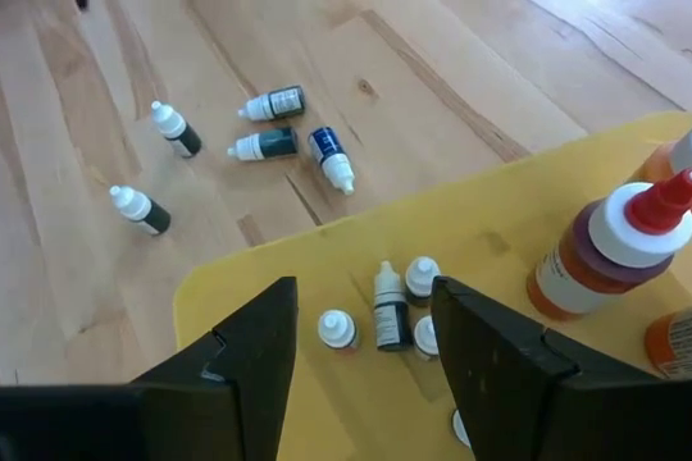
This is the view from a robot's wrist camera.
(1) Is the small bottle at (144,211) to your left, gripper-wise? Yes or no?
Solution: Yes.
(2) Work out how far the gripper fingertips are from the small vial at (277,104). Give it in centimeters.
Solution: About 21.6 cm.
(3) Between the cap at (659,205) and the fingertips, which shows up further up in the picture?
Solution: The cap at (659,205).
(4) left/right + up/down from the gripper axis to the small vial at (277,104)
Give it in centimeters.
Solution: Left 5.0 cm, up 3.4 cm.
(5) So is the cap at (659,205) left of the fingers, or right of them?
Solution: Right.
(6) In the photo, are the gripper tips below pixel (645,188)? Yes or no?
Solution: Yes.
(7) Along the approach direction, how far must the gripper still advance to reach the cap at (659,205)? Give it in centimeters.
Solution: About 2.8 cm.
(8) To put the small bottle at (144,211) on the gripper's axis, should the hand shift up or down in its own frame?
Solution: Down.
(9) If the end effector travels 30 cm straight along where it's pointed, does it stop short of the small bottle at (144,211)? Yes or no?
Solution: No.
